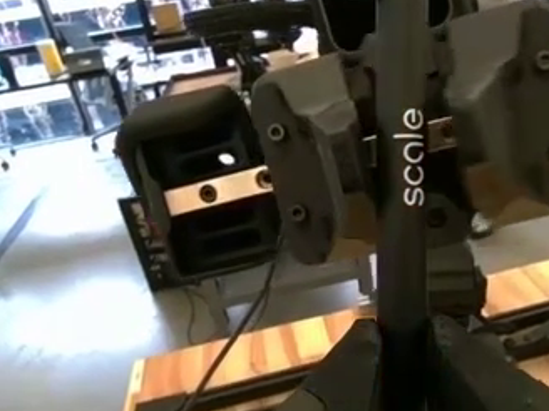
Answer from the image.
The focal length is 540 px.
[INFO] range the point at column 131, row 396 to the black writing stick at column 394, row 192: 25 in
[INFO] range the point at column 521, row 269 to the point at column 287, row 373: 15 in
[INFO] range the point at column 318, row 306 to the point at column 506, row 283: 48 in
